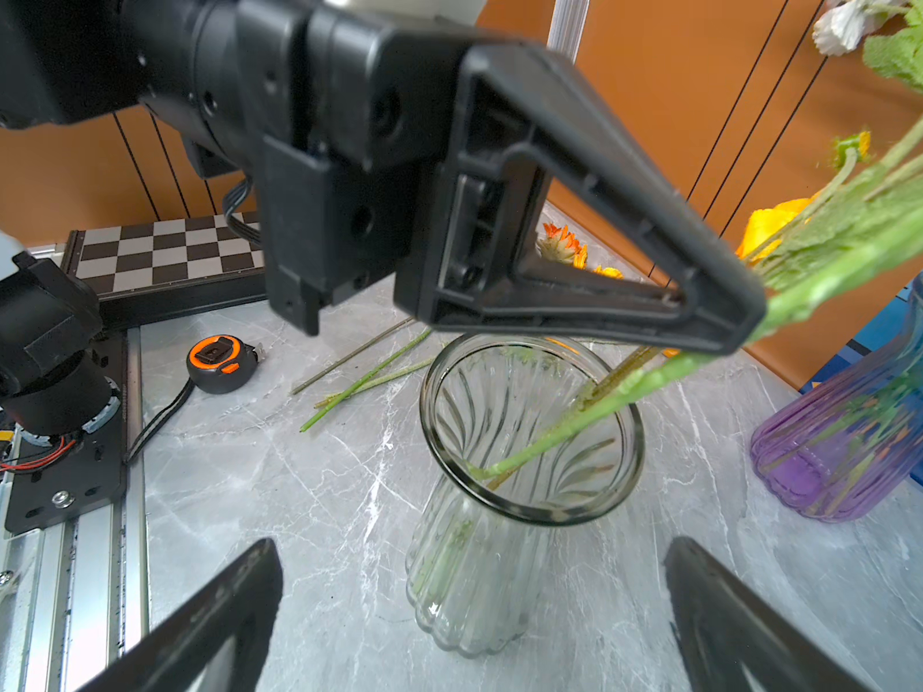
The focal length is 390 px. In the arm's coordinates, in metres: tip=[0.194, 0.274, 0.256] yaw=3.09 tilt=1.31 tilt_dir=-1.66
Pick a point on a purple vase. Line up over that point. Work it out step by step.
Purple vase: pixel (838, 448)
Going straight down, the gripper lands: below the image
Offset right in the image ≈ 0.369 m
Offset up in the image ≈ 0.163 m
Image right, in the arm's axes = (cos(yaw), sin(yaw)) = (cos(3.09), sin(3.09)) = (-0.999, 0.052)
Image up, in the arm's axes = (-sin(yaw), cos(yaw)) = (-0.052, -0.999)
Move = offset right × image right + offset up × image up = 0.369 × (-0.999, 0.052) + 0.163 × (-0.052, -0.999) = (-0.377, -0.144) m
Goal = tip + move = (0.194, 0.274) + (-0.377, -0.144) = (-0.183, 0.130) m
Length of the move = √((-0.377)² + (-0.144)²) = 0.404 m
Already lined up (within 0.02 m)? 0.404 ≥ 0.02, so no
